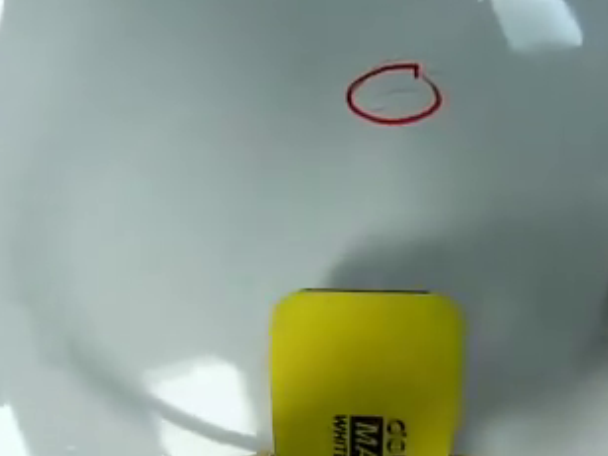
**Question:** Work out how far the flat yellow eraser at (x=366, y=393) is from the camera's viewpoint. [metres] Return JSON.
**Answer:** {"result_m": 0.091}

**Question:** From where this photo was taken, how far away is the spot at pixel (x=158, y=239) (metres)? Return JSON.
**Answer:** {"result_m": 0.161}

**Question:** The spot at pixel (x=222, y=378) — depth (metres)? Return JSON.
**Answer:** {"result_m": 0.150}

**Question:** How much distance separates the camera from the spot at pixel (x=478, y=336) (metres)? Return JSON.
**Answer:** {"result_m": 0.139}

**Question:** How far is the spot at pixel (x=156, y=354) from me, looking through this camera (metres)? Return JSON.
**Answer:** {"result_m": 0.155}

